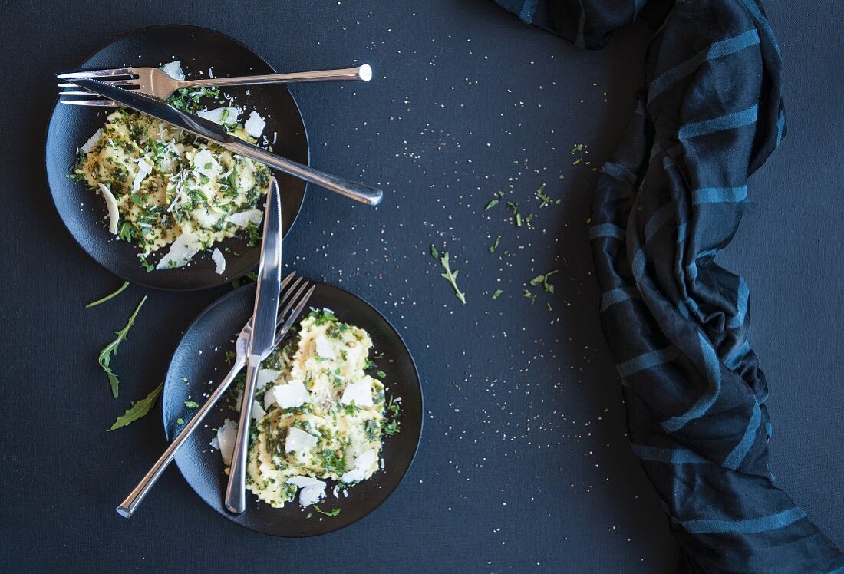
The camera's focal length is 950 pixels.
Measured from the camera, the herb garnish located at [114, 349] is 27.2 in away.
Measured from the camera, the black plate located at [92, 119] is 26.3 in away.
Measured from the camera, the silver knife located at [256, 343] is 25.5 in away.
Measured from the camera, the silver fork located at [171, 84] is 25.9 in away.
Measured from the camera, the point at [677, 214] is 24.8 in away.
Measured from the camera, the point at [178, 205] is 25.7 in away.
